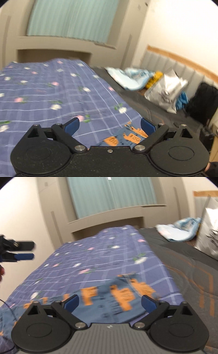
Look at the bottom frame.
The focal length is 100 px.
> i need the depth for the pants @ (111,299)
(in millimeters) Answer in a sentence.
In camera coordinates, the pants @ (111,299) has a depth of 251 millimetres.
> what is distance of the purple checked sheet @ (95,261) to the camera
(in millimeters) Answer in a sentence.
In camera coordinates, the purple checked sheet @ (95,261) has a depth of 489 millimetres.
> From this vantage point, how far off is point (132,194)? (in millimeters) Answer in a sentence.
Measured from the camera, point (132,194) is 1620 millimetres away.
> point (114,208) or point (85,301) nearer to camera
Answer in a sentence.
Depth-wise, of point (114,208) and point (85,301), the nearer is point (85,301).
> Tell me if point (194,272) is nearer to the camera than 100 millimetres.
Nope.
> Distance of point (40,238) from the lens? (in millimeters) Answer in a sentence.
Point (40,238) appears at a camera distance of 1552 millimetres.
